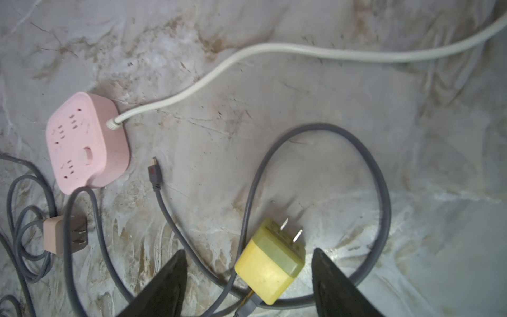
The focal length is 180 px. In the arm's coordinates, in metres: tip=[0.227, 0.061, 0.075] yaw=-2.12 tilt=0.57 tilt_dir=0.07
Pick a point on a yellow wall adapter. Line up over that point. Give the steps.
Yellow wall adapter: at (270, 263)
Spot straight below the gripper: (273, 223)
Offset right in the image ≈ -0.001 m
Offset up in the image ≈ -0.025 m
Image right, in the arm's axes = (cos(yaw), sin(yaw)) = (cos(-2.12), sin(-2.12)) = (-0.522, -0.853)
Image up, in the arm's axes = (-sin(yaw), cos(yaw)) = (0.853, -0.522)
Move = offset right × image right + offset up × image up = -0.001 × (-0.522, -0.853) + (-0.025) × (0.853, -0.522) = (-0.021, 0.014) m
Target = tip + move = (0.227, 0.061) + (-0.021, 0.014) = (0.206, 0.075) m
Distance to move = √((-0.021)² + 0.014²) = 0.025 m
Already lined up (within 0.02 m)? 0.025 ≥ 0.02, so no
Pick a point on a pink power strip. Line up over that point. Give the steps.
Pink power strip: at (85, 142)
Spot straight below the gripper: (273, 223)
Offset right in the image ≈ -0.206 m
Offset up in the image ≈ 0.065 m
Image right, in the arm's axes = (cos(yaw), sin(yaw)) = (cos(-2.12), sin(-2.12)) = (-0.522, -0.853)
Image up, in the arm's axes = (-sin(yaw), cos(yaw)) = (0.853, -0.522)
Move = offset right × image right + offset up × image up = -0.206 × (-0.522, -0.853) + 0.065 × (0.853, -0.522) = (0.163, 0.142) m
Target = tip + move = (0.227, 0.061) + (0.163, 0.142) = (0.390, 0.203) m
Distance to move = √(0.163² + 0.142²) = 0.216 m
Already lined up (within 0.02 m)? 0.216 ≥ 0.02, so no
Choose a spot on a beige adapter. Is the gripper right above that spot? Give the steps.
Beige adapter: at (56, 234)
Spot straight below the gripper: (273, 223)
Offset right in the image ≈ -0.269 m
Offset up in the image ≈ -0.041 m
Image right, in the arm's axes = (cos(yaw), sin(yaw)) = (cos(-2.12), sin(-2.12)) = (-0.522, -0.853)
Image up, in the arm's axes = (-sin(yaw), cos(yaw)) = (0.853, -0.522)
Move = offset right × image right + offset up × image up = -0.269 × (-0.522, -0.853) + (-0.041) × (0.853, -0.522) = (0.105, 0.251) m
Target = tip + move = (0.227, 0.061) + (0.105, 0.251) = (0.332, 0.312) m
Distance to move = √(0.105² + 0.251²) = 0.272 m
Lined up (within 0.02 m)? 0.272 ≥ 0.02, so no
